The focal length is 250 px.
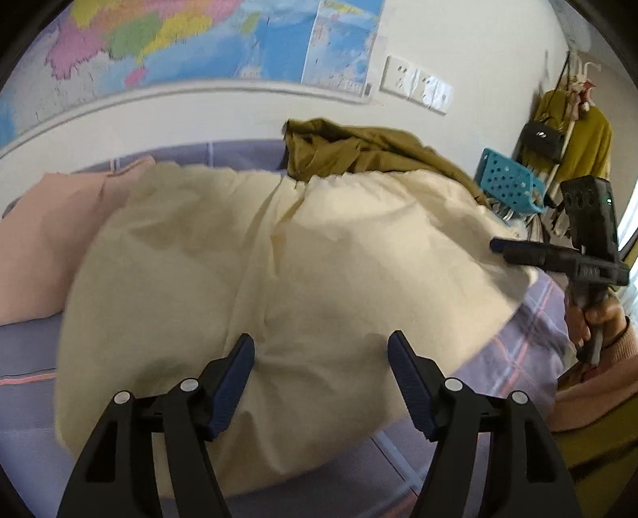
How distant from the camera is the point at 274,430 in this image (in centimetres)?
8.9

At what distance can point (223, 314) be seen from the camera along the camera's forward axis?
125 mm

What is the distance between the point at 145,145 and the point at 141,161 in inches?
1.95

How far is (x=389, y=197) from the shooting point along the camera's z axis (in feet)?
0.832

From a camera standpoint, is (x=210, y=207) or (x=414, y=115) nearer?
(x=210, y=207)

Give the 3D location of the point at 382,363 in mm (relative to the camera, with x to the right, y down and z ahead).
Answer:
(31, 51, 111)

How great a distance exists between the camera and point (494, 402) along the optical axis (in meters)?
0.060

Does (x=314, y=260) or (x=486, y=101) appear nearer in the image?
(x=314, y=260)

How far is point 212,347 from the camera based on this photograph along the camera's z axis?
110 mm

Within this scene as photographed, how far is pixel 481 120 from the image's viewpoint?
593 millimetres

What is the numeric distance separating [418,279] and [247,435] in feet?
0.455

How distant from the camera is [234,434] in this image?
8.6 cm

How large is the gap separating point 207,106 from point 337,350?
399mm

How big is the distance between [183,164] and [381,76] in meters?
0.413

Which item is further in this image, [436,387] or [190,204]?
[190,204]

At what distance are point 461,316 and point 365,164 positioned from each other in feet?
0.953

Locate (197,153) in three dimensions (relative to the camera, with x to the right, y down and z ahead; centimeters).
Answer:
(-19.6, -17.3, 34.1)

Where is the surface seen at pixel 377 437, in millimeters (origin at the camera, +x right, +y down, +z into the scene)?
(39, 116, 128)

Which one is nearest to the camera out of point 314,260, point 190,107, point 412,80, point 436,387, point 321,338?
point 436,387

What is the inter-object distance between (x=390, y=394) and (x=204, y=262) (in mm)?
134

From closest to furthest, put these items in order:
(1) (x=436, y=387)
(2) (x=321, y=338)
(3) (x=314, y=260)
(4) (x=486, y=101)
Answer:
(1) (x=436, y=387), (2) (x=321, y=338), (3) (x=314, y=260), (4) (x=486, y=101)

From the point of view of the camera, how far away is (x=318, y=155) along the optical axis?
343 millimetres

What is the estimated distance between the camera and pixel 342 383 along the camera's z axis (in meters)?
0.104
